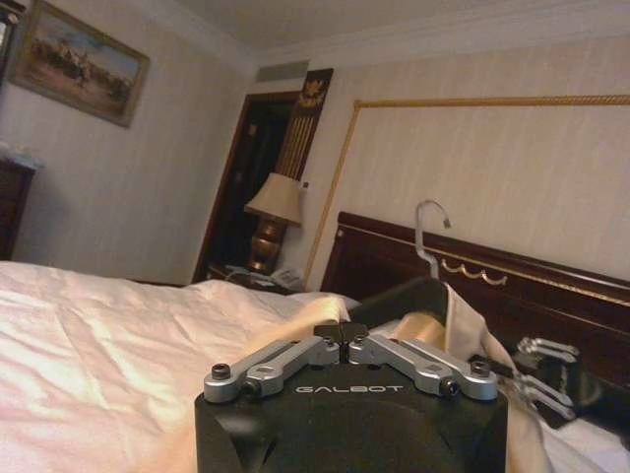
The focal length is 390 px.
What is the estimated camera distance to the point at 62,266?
3.14 metres

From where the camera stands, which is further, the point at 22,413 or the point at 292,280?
the point at 292,280

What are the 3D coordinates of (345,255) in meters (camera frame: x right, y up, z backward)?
(0.184, -0.090, -2.553)

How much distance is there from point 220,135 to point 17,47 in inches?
64.58

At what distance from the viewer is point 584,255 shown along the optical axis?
1.70 meters

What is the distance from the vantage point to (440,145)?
2.28m

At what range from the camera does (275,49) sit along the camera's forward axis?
3570 millimetres

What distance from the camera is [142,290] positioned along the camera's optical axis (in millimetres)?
1574

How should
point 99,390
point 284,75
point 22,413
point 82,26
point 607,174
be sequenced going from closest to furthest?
point 22,413 → point 99,390 → point 607,174 → point 82,26 → point 284,75

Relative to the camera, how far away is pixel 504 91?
2.08m

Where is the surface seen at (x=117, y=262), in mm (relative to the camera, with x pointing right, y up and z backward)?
(-1775, -184, -3437)

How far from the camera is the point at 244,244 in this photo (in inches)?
150.17

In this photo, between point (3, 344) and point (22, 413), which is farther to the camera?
point (3, 344)

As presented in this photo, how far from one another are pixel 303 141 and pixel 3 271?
2268 millimetres

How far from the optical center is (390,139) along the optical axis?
2.54m

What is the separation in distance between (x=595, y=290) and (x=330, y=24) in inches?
96.92

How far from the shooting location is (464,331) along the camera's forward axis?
0.41 m

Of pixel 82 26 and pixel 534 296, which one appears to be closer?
pixel 534 296

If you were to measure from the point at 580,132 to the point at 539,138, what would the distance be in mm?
168

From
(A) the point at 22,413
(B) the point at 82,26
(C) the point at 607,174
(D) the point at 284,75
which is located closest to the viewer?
(A) the point at 22,413

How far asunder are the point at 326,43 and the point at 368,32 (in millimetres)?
444

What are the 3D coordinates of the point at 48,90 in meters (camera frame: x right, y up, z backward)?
(-1.968, 1.113, -2.819)

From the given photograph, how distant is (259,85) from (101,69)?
1356 mm
